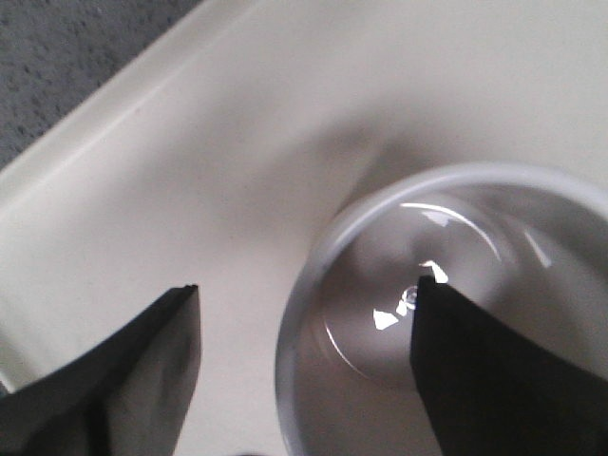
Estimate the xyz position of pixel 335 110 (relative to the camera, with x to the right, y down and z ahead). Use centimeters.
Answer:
(1.2, -3.8, 18.4)

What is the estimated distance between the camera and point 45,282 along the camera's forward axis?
0.191 metres

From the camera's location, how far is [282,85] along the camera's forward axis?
0.184 meters

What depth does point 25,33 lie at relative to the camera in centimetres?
18.8

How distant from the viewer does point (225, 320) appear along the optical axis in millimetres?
190

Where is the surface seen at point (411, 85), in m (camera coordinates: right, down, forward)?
(0.042, -0.047, 0.183)

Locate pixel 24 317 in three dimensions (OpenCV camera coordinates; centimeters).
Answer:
(-11.5, 4.5, 19.2)

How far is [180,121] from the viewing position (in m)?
0.185

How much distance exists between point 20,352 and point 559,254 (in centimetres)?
21.6

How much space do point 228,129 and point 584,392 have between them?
0.148m

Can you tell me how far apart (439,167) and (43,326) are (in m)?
0.172

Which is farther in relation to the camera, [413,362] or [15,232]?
[15,232]

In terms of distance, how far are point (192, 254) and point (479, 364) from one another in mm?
129

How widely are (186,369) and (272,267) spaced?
84 mm

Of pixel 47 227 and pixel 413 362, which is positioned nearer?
pixel 413 362

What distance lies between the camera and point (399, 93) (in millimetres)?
183

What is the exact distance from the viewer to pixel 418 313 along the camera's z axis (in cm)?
11.6

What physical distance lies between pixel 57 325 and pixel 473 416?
16.8 cm

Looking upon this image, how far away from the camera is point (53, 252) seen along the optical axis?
190 mm

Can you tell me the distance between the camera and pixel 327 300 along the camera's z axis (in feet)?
0.612
